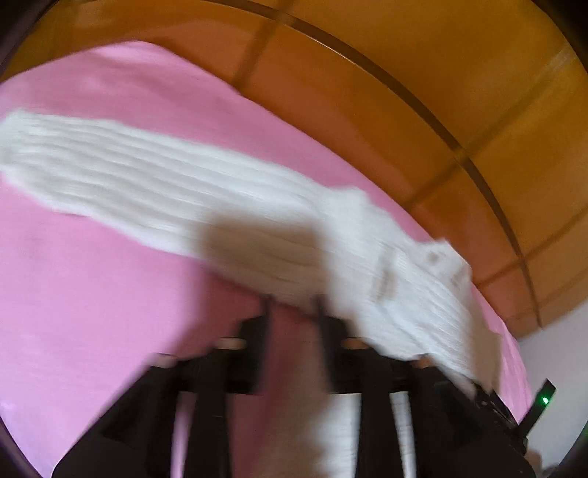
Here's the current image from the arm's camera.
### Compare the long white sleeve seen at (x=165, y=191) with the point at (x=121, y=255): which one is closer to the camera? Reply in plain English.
The point at (x=121, y=255) is nearer.

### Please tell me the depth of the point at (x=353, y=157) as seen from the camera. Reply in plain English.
I'd say 13.3 inches.

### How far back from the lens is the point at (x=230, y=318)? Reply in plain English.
4.9 inches, roughly.

